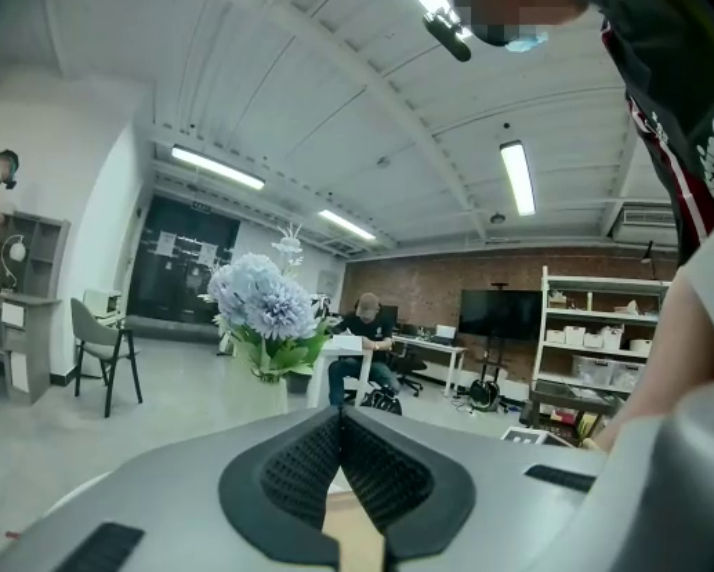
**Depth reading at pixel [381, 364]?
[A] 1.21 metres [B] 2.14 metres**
B

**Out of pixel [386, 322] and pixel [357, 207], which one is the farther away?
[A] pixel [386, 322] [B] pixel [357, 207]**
B

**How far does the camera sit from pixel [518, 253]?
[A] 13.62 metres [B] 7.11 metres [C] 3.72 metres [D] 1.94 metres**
C

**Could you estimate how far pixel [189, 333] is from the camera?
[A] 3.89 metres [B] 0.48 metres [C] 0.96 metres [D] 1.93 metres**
A

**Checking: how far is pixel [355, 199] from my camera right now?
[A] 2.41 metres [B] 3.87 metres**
B

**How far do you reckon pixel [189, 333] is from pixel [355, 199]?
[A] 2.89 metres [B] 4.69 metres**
B

